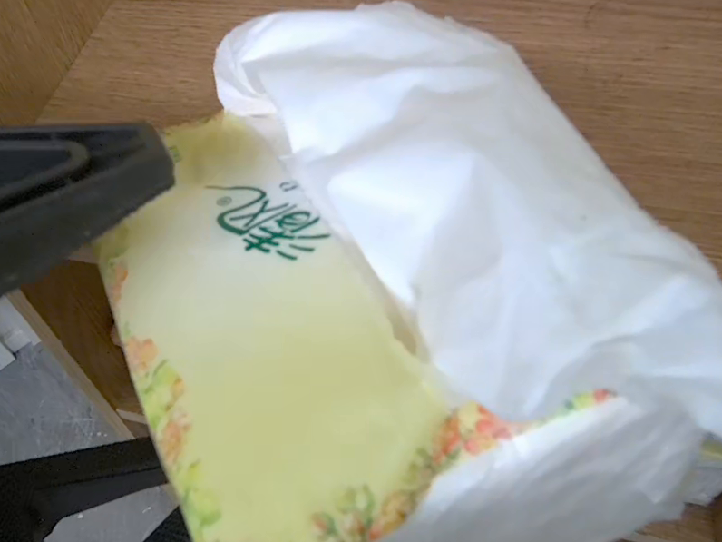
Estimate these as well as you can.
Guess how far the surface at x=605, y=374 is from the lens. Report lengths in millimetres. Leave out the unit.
95
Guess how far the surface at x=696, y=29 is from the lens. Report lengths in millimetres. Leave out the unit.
256
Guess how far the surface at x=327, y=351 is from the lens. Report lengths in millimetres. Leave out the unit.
101
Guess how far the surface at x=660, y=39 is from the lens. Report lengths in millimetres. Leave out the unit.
252
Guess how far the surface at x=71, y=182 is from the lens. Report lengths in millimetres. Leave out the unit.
93
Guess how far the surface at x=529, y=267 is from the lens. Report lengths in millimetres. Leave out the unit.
103
